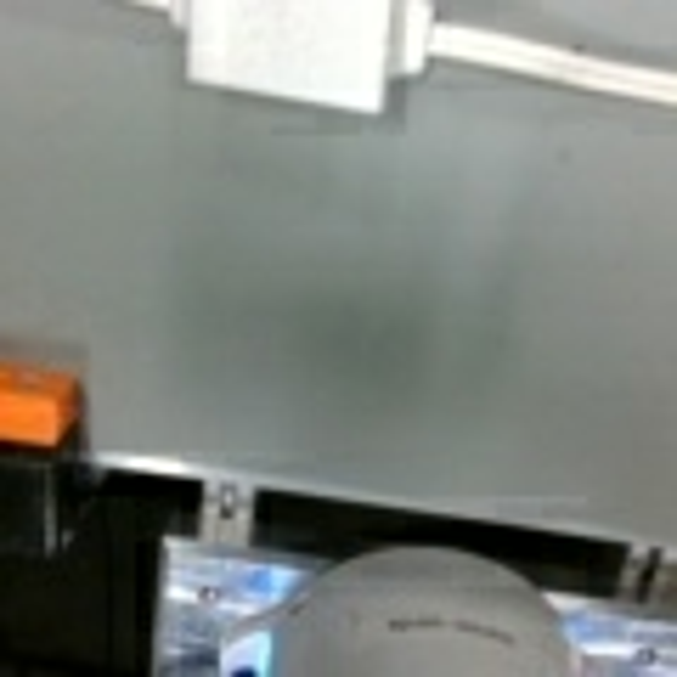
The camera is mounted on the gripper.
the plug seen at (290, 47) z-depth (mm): 182
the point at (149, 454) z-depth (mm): 251
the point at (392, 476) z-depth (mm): 251
